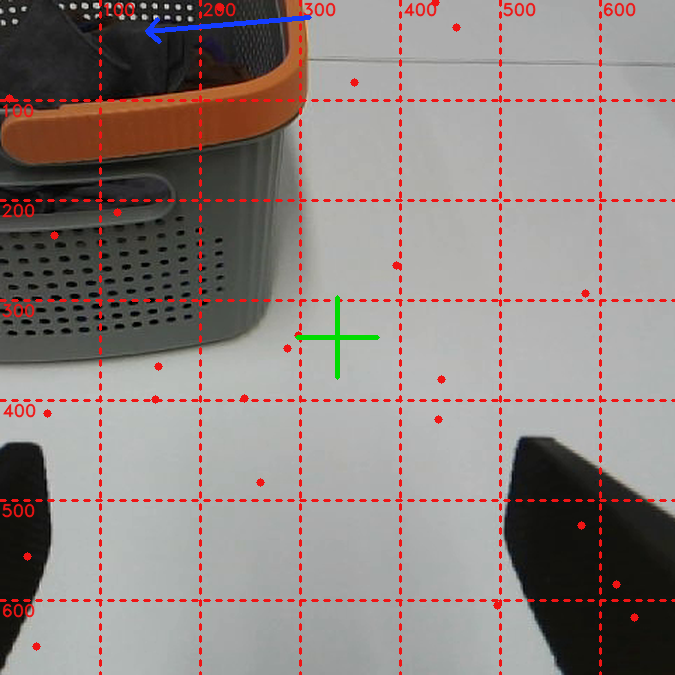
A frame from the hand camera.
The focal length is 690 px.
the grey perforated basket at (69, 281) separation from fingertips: 29.2 cm
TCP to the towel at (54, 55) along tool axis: 40.5 cm
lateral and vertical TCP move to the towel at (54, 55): left by 14.6 cm / up by 6.4 cm
